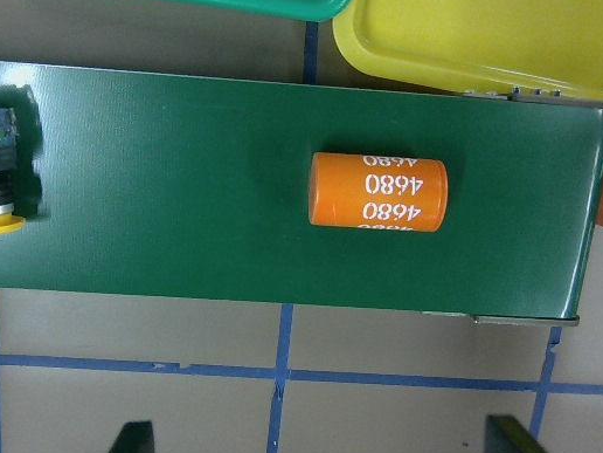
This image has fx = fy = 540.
What's the depth to the point at <310, 31>? A rough figure will do.
41 cm.
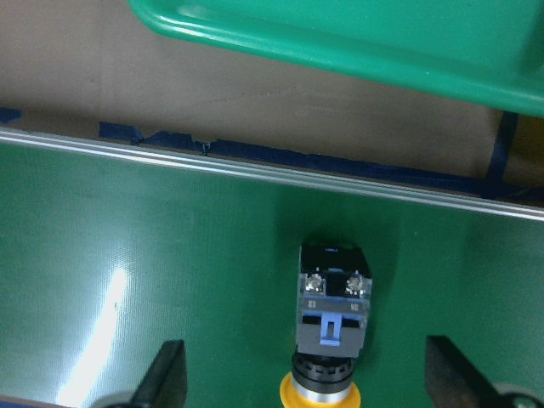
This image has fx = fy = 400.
What's the depth to the point at <252, 374>? A rough figure will do.
21 cm.
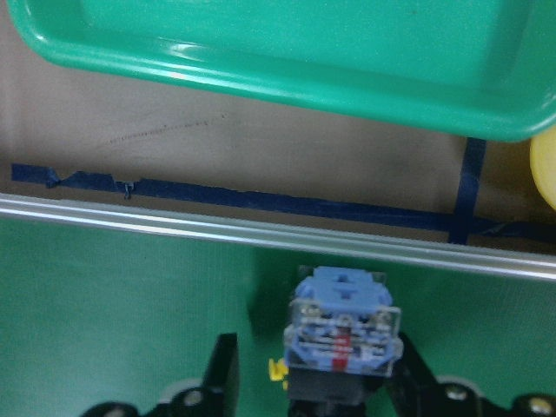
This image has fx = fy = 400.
What's the depth to the point at <275, 191>? A rough figure will do.
22 cm.
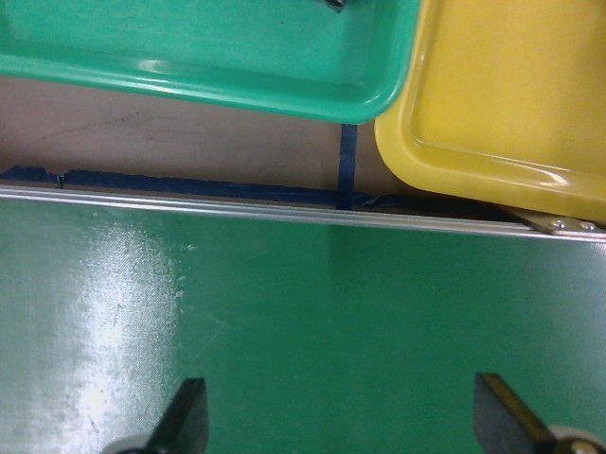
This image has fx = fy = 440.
What's the depth to the point at <86, 148>? A rough figure will do.
27 cm.
